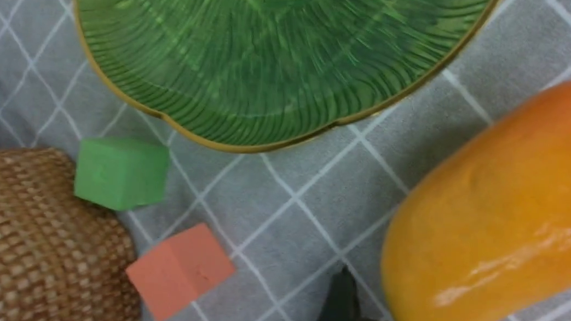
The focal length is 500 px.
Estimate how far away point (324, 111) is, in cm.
23.1
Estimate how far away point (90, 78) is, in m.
0.320
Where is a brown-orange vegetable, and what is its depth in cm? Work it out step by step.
Position in the image: (519, 219)
Opposite edges: (479, 135), (561, 291)
Size in pixels = √((561 - 479)² + (291 - 135)²) = 176 px
Actual size ≈ 6.3 cm
Depth = focal length × actual size / size in pixels = 500 × 6.3 / 176 = 17.9 cm
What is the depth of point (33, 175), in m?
0.297
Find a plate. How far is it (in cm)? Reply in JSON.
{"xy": [261, 63], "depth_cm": 26.2}
